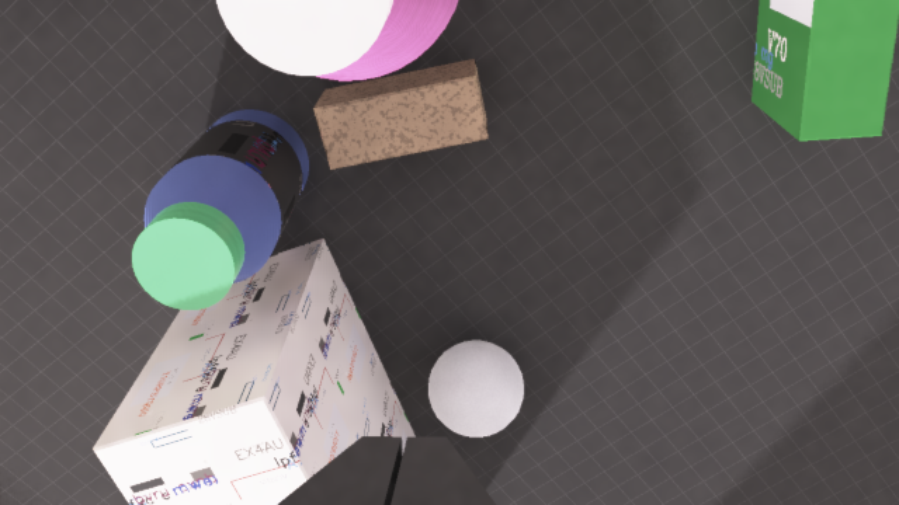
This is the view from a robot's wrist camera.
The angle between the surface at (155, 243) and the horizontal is 0 deg.
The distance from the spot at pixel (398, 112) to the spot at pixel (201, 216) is 82 millimeters.
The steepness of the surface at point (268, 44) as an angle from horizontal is 0 deg.
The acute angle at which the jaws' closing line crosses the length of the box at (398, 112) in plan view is 11 deg.
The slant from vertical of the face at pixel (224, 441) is 90 deg.
